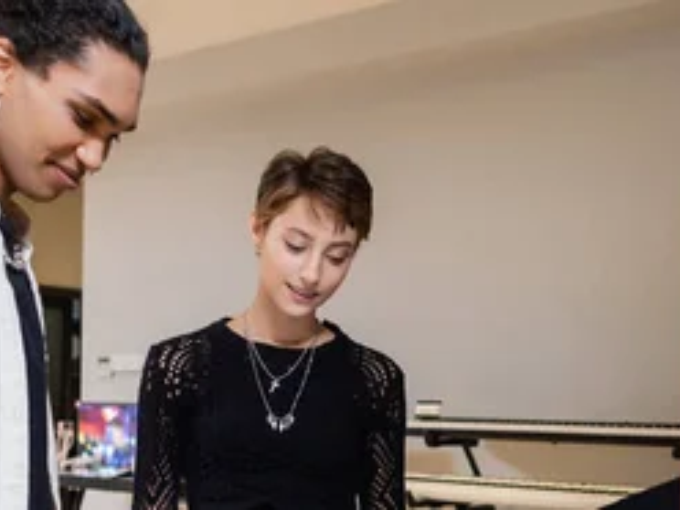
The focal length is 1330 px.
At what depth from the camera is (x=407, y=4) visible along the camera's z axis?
3.90 m

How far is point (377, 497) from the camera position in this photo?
1.60m

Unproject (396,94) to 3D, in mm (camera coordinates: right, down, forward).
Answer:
(183, -522, 4329)

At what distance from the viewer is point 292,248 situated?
155 cm

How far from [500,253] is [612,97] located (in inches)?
23.1

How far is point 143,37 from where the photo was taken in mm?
1064

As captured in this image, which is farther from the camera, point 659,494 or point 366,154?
point 366,154

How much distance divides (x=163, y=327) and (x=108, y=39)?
417cm

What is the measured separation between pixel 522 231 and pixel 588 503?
102cm

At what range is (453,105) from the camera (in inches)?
165

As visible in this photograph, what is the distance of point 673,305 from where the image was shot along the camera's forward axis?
354cm

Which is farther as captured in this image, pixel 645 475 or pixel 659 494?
pixel 645 475

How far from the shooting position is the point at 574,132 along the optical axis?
3891 mm

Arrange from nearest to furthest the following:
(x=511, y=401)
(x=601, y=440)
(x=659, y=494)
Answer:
(x=659, y=494)
(x=601, y=440)
(x=511, y=401)

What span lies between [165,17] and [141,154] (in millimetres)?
1132

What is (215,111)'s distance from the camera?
15.8ft

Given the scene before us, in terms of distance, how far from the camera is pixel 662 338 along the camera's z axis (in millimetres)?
3636

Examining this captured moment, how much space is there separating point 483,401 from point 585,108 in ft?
3.09

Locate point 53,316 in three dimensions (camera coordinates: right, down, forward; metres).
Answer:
(-1.79, 0.39, 8.30)

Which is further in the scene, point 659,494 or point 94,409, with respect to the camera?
point 94,409

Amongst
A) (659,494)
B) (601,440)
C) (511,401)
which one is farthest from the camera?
(511,401)

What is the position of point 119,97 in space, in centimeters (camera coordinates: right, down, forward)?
(-17, -12, 101)

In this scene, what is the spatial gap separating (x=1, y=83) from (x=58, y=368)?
25.1ft
